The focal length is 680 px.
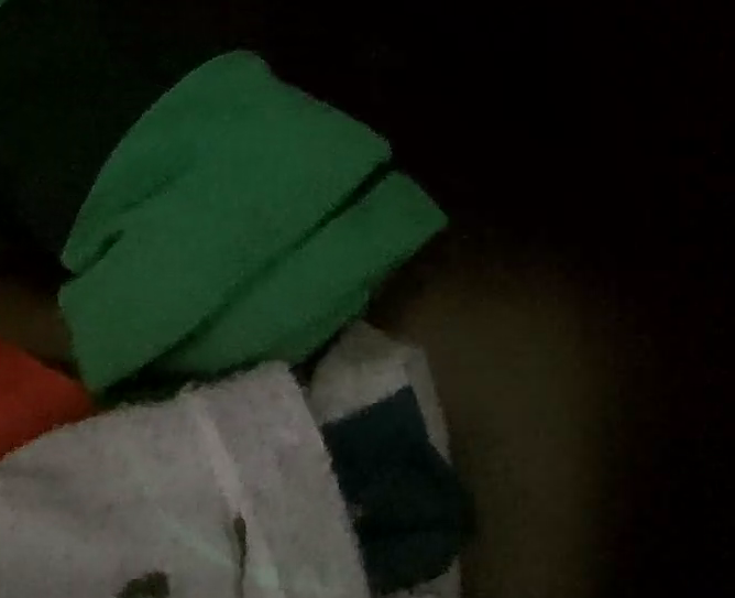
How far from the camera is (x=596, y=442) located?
0.108 meters

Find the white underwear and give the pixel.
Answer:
(183, 558)

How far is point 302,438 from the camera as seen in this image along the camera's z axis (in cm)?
8.5

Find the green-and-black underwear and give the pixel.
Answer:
[174,215]

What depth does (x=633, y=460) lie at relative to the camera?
0.352ft

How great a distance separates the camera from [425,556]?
9.1 cm

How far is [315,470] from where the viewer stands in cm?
8.5

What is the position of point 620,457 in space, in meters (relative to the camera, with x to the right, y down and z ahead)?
(0.044, 0.024, 0.107)

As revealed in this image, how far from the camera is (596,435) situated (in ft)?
0.355

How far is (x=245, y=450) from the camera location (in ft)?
0.273

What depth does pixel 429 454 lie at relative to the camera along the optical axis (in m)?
0.094
